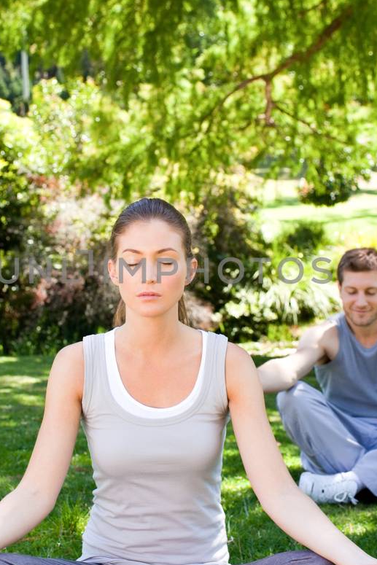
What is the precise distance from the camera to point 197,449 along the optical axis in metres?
2.83

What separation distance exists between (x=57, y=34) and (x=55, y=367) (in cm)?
667

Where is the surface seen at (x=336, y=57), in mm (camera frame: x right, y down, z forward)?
(1352, -2053, 9501)

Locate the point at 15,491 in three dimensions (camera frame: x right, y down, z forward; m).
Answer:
(-0.47, 0.56, 2.80)

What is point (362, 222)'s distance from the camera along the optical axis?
62.9 feet

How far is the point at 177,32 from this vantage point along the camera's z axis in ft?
30.8

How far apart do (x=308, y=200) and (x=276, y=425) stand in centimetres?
1312

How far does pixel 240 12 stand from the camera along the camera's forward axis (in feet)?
34.1

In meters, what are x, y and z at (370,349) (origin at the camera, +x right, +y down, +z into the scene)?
(0.85, 0.31, 4.89)

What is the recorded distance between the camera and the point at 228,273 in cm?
1376

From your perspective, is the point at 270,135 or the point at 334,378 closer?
the point at 334,378

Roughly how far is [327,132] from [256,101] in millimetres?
776

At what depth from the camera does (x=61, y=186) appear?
13.5 m

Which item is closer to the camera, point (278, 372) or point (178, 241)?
point (178, 241)

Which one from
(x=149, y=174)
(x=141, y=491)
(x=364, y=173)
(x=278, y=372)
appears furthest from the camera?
(x=364, y=173)

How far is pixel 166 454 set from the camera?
2.83 meters

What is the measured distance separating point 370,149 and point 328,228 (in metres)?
5.88

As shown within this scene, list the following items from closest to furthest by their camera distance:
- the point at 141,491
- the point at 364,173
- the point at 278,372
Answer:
1. the point at 141,491
2. the point at 278,372
3. the point at 364,173

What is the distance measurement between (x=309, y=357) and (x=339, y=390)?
370 mm

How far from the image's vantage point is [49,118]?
1407 cm

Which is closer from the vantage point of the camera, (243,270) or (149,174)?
(149,174)

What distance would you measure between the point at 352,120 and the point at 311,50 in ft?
4.50

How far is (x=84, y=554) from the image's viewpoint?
3049mm
